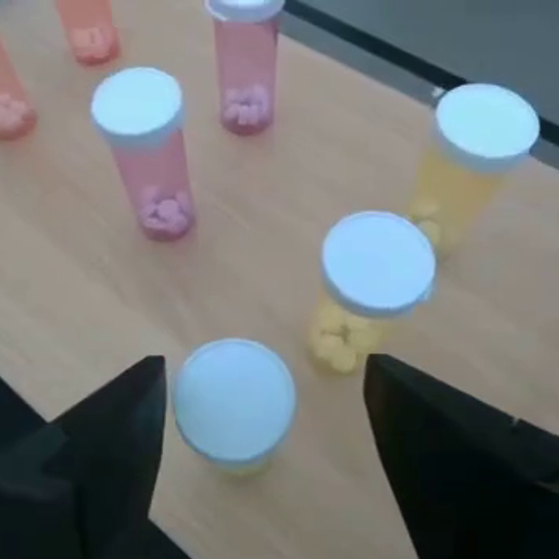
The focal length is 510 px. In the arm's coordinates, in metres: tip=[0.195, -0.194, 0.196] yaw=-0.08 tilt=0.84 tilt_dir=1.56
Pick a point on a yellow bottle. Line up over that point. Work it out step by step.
Yellow bottle: at (234, 401)
Spot straight below the gripper: (265, 373)
Error right in the picture ≈ -0.006 m
Error up in the picture ≈ -0.007 m
Picture right, in the arm's axes = (cos(yaw), sin(yaw)) = (cos(-0.08), sin(-0.08)) = (0.997, -0.080)
Picture up, in the arm's axes = (-sin(yaw), cos(yaw)) = (0.080, 0.997)
Move = error right · picture right + error up · picture up = -0.006 · (0.997, -0.080) + (-0.007) · (0.080, 0.997) = (-0.007, -0.006) m
New position = tip + move = (0.195, -0.194) + (-0.007, -0.006) = (0.188, -0.200) m
Length of the move = √((-0.007)² + (-0.006)²) = 0.009 m
Already lined up (within 0.02 m)? 0.009 < 0.02, so yes
